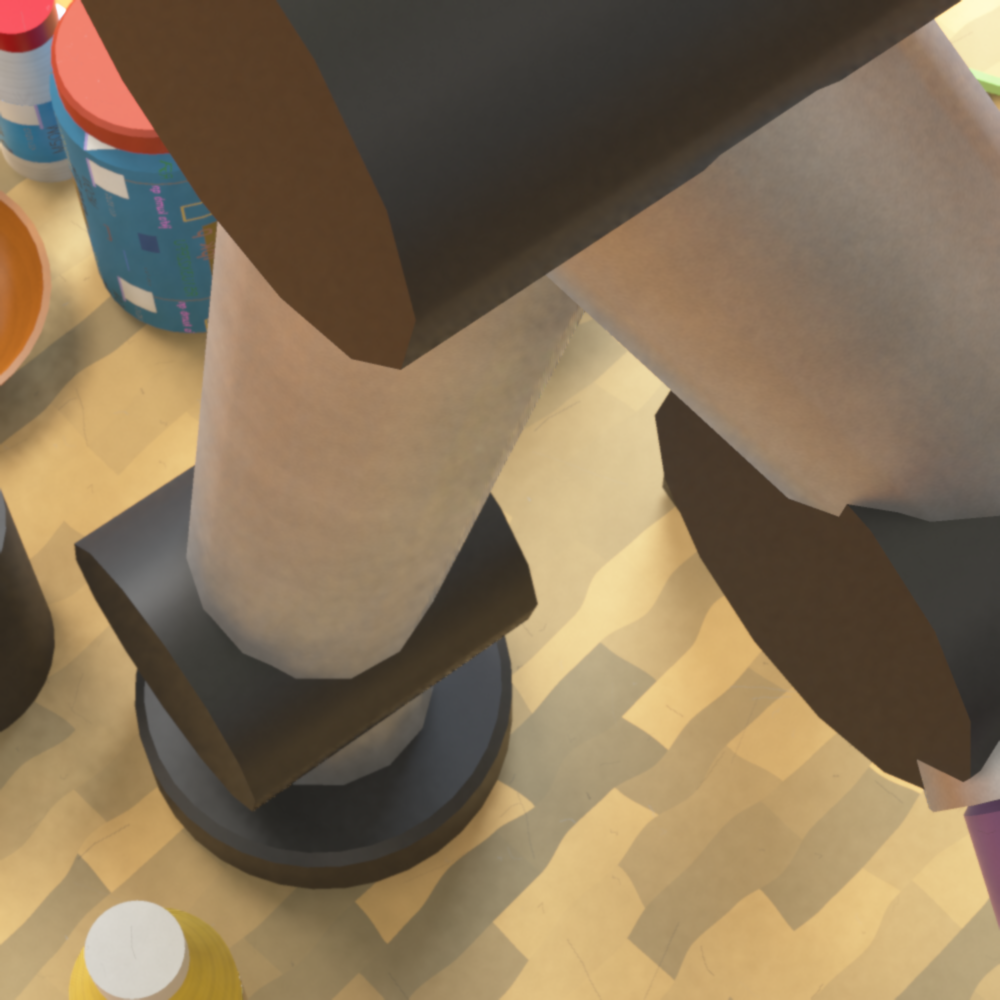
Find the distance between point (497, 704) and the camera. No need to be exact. 38 inches.
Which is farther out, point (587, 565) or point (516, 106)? Point (587, 565).
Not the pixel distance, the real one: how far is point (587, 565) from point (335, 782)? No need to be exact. 6 inches.
